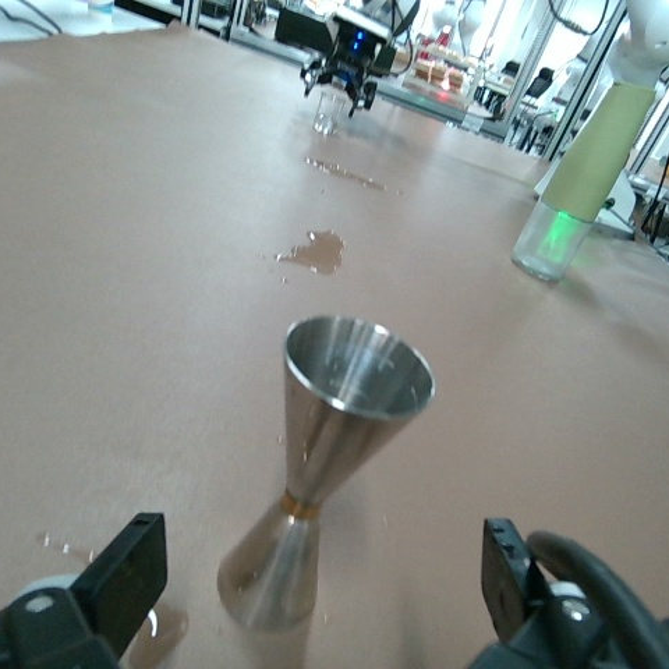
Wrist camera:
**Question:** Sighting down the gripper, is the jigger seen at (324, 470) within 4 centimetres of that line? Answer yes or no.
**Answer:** Yes

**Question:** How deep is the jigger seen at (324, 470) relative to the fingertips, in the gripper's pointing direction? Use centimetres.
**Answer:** 0.8 centimetres

